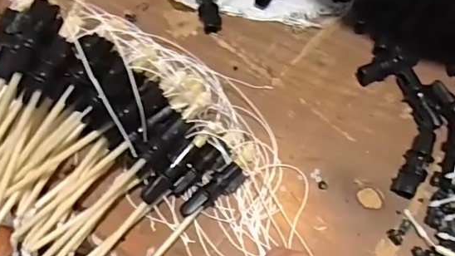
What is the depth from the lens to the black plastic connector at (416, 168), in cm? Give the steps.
Edge pixels: (432, 130), (400, 196)
Real size parallel to the image plane ~ 6.9 cm
Apparent size = sqrt((432 - 400)**2 + (196 - 130)**2) = 73 px
Focal length ~ 460 px
Distance from the camera = focal length * real size / apparent size = 460 * 6.9 / 73 = 43.5 cm
